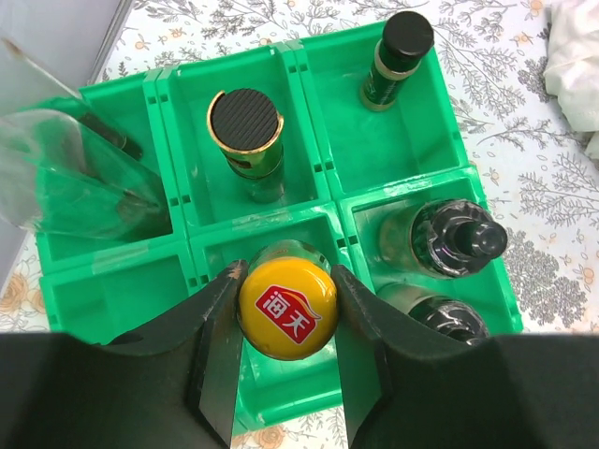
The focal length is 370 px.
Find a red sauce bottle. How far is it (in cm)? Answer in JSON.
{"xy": [286, 297], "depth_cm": 11.2}
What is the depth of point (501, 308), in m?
0.30
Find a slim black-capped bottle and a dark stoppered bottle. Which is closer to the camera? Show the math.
Slim black-capped bottle: pixel (398, 57), depth ≈ 29.2 cm
Dark stoppered bottle: pixel (449, 239), depth ≈ 25.4 cm
Comparison: 25.4 < 29.2
Answer: dark stoppered bottle
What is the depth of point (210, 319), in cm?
8.8
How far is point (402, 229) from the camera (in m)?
0.30
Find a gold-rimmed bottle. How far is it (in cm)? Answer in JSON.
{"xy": [245, 125], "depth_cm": 20.7}
